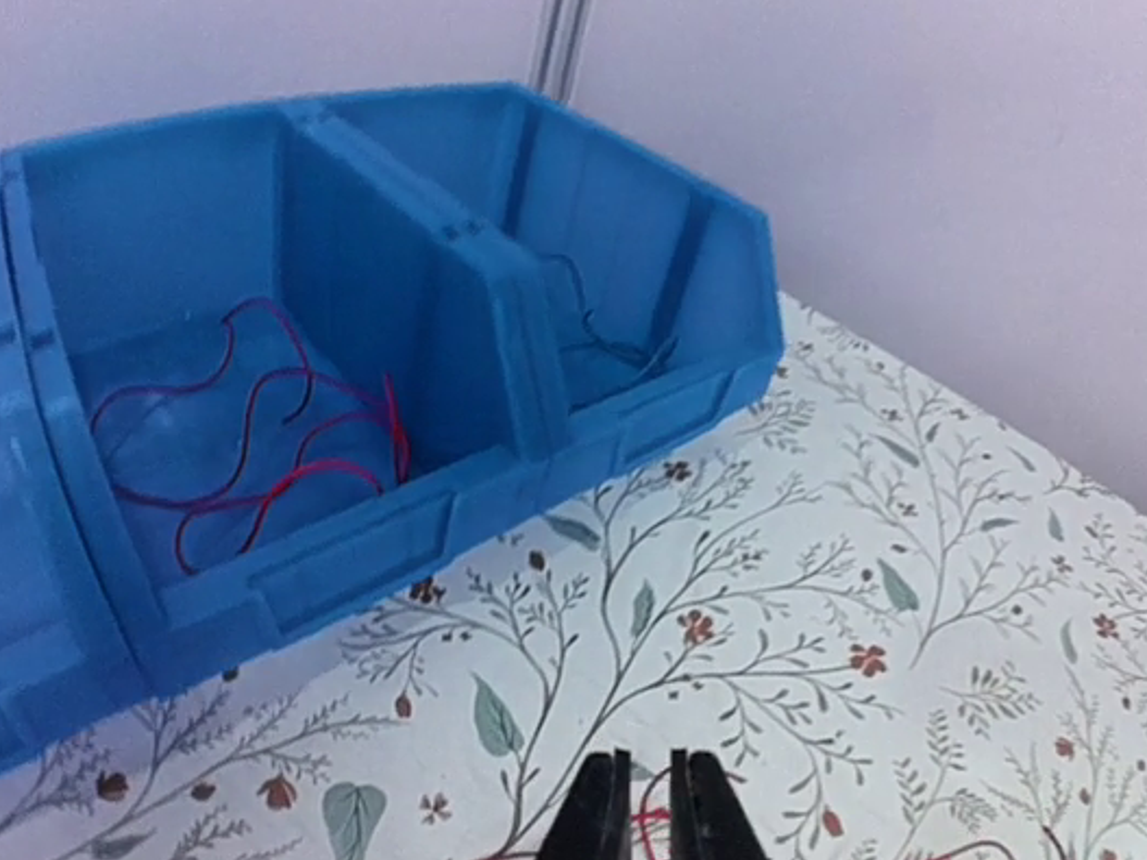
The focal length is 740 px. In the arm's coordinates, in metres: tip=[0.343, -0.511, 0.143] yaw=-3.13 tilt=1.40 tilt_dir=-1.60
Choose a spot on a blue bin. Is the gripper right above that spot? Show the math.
Blue bin: at (144, 227)
Spot straight below the gripper: below the picture
Offset right in the picture ≈ -0.237 m
Offset up in the picture ≈ 0.245 m
Picture right, in the arm's axes = (cos(yaw), sin(yaw)) = (cos(-3.13), sin(-3.13)) = (-1.000, -0.012)
Picture up, in the arm's axes = (-sin(yaw), cos(yaw)) = (0.012, -1.000)
Move = offset right · picture right + offset up · picture up = -0.237 · (-1.000, -0.012) + 0.245 · (0.012, -1.000) = (0.240, -0.242) m
Target = tip + move = (0.343, -0.511) + (0.240, -0.242) = (0.583, -0.753) m
Distance to move = √(0.240² + (-0.242)²) = 0.341 m
Lined up (within 0.02 m)? 0.341 ≥ 0.02, so no
